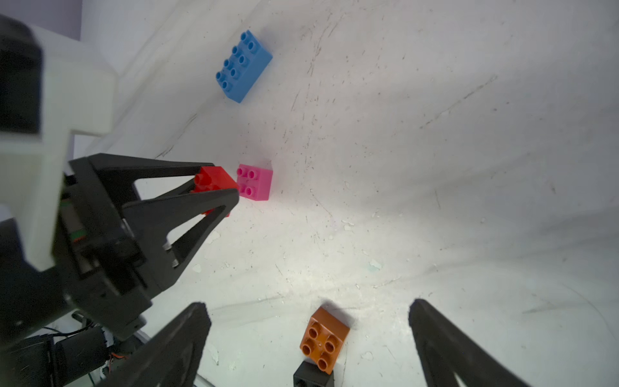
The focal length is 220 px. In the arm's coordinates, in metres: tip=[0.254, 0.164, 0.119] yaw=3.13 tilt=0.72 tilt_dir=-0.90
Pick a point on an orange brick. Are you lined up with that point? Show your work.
Orange brick: pixel (325, 335)
Where the gripper would land if it went straight down: (365, 261)
Offset right in the picture: about -0.030 m
Offset up in the picture: about -0.057 m
Picture right, in the arm's axes = (cos(yaw), sin(yaw)) = (cos(3.13), sin(3.13)) = (-1.000, 0.012)
Picture up, in the arm's axes = (-sin(yaw), cos(yaw)) = (-0.012, -1.000)
Move = offset right * picture right + offset up * picture up = -0.030 * (-1.000, 0.012) + (-0.057) * (-0.012, -1.000) = (0.031, 0.057) m
Goal = tip + move = (0.254, 0.164) + (0.031, 0.057) = (0.285, 0.221) m
Distance to move = sqrt(0.031^2 + 0.057^2) = 0.065 m
Lined up (within 0.02 m)? 0.065 >= 0.02, so no
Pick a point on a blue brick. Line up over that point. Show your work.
Blue brick: pixel (248, 61)
Where the gripper would land if it went straight down: (365, 261)
Offset right in the picture: about -0.118 m
Offset up in the picture: about 0.193 m
Picture right, in the arm's axes = (cos(yaw), sin(yaw)) = (cos(3.13), sin(3.13)) = (-1.000, 0.012)
Picture up, in the arm's axes = (-sin(yaw), cos(yaw)) = (-0.012, -1.000)
Move = offset right * picture right + offset up * picture up = -0.118 * (-1.000, 0.012) + 0.193 * (-0.012, -1.000) = (0.116, -0.194) m
Goal = tip + move = (0.254, 0.164) + (0.116, -0.194) = (0.370, -0.030) m
Distance to move = sqrt(0.116^2 + (-0.194)^2) = 0.226 m
Lined up to begin with (within 0.02 m)? 0.226 >= 0.02, so no
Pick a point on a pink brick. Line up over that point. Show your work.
Pink brick: pixel (254, 178)
Where the gripper would land if it went straight down: (365, 261)
Offset right in the picture: about -0.105 m
Offset up in the picture: about 0.071 m
Picture right, in the arm's axes = (cos(yaw), sin(yaw)) = (cos(3.13), sin(3.13)) = (-1.000, 0.012)
Picture up, in the arm's axes = (-sin(yaw), cos(yaw)) = (-0.012, -1.000)
Move = offset right * picture right + offset up * picture up = -0.105 * (-1.000, 0.012) + 0.071 * (-0.012, -1.000) = (0.104, -0.072) m
Goal = tip + move = (0.254, 0.164) + (0.104, -0.072) = (0.358, 0.092) m
Distance to move = sqrt(0.104^2 + (-0.072)^2) = 0.126 m
Lined up to begin with (within 0.02 m)? 0.126 >= 0.02, so no
